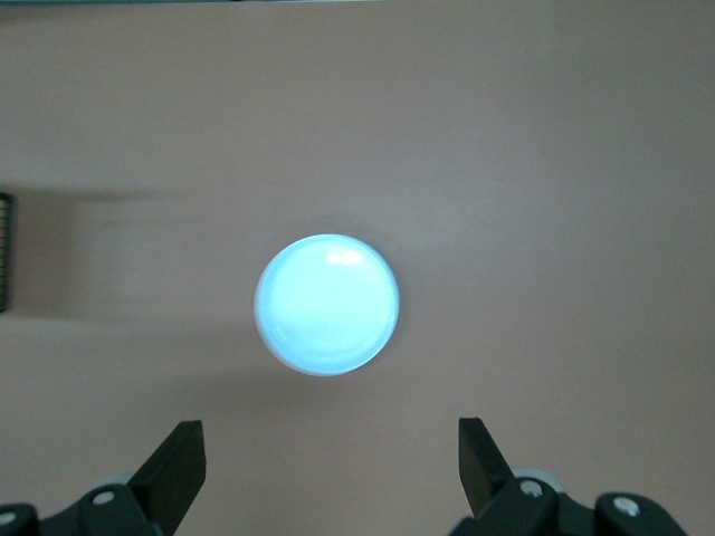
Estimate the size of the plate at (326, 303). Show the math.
True size ≈ 19.3 cm
Opposite edges: (254, 304), (399, 304)
Apparent size = 399 - 254 = 145 px
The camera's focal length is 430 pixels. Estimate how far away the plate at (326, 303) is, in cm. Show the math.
Distance from the camera = focal length × true size / apparent size = 430 × 19.3 / 145 = 57.2 cm
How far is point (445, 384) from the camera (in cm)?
58.6
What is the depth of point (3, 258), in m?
0.575
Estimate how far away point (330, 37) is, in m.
0.583
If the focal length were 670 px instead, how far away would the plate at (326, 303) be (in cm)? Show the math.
Distance from the camera = focal length × true size / apparent size = 670 × 19.3 / 145 = 89.2 cm
